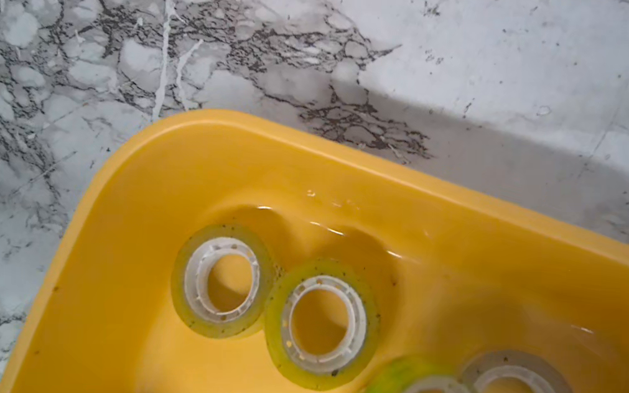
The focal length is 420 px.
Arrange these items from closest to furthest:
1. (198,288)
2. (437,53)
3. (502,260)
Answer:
1. (502,260)
2. (198,288)
3. (437,53)

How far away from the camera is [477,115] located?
0.666ft

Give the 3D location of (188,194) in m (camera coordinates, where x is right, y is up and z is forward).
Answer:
(-0.054, 0.000, 0.192)

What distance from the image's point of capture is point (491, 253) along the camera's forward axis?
153 mm

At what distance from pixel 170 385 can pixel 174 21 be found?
0.187 m

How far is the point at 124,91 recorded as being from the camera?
0.256 meters

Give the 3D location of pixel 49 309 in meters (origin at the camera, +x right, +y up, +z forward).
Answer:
(-0.093, -0.038, 0.152)

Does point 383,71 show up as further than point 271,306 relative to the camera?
Yes

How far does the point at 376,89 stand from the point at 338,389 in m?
0.138

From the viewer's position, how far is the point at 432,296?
0.587ft

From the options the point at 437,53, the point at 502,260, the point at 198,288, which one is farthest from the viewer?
the point at 437,53

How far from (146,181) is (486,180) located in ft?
0.484

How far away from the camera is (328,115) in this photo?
0.728ft

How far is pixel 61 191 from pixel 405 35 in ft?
0.662

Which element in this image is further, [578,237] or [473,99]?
[473,99]

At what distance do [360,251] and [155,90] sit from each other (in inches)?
5.75

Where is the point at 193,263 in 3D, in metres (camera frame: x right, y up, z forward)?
(-0.054, -0.029, 0.192)

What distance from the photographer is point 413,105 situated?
0.696 ft

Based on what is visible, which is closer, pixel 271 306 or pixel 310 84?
pixel 271 306

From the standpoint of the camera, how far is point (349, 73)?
22.5 cm

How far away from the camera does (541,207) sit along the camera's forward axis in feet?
0.598

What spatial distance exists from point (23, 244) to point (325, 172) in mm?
188

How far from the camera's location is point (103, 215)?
0.532ft
